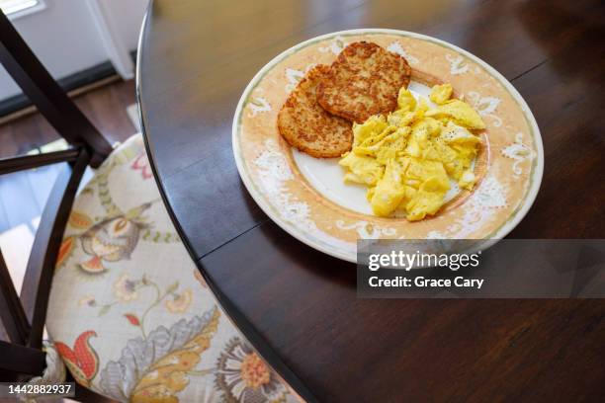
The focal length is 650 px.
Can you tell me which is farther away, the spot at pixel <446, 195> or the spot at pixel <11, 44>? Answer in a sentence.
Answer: When the spot at pixel <446, 195> and the spot at pixel <11, 44> are compared by camera distance, the farther is the spot at pixel <11, 44>.
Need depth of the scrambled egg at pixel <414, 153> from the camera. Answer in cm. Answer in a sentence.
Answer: In this image, the depth of the scrambled egg at pixel <414, 153> is roughly 57.8cm.
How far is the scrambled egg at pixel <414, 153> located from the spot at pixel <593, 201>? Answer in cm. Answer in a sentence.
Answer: The actual distance between the scrambled egg at pixel <414, 153> and the spot at pixel <593, 201> is close to 16.7cm.
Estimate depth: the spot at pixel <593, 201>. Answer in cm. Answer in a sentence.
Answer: Measured from the camera, the spot at pixel <593, 201> is 58.5cm away.
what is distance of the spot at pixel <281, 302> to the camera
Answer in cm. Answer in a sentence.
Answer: From where the picture was taken, the spot at pixel <281, 302> is about 53.4cm away.
